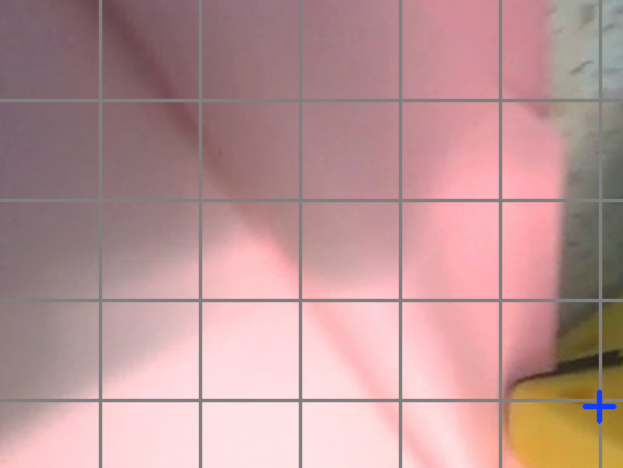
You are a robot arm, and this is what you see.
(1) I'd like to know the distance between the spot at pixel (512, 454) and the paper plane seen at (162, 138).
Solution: around 89 millimetres
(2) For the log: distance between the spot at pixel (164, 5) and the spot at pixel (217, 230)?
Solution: around 29 millimetres
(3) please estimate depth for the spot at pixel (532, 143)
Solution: around 135 millimetres
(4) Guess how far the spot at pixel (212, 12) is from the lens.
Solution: around 103 millimetres
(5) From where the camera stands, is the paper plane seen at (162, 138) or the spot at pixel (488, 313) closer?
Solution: the paper plane seen at (162, 138)
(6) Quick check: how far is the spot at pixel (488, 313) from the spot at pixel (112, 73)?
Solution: around 74 millimetres
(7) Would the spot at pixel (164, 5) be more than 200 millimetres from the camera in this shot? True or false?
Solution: false
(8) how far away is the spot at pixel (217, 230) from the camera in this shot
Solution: around 113 millimetres
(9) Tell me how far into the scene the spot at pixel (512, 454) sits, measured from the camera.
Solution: around 153 millimetres
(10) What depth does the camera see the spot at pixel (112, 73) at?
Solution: around 100 millimetres
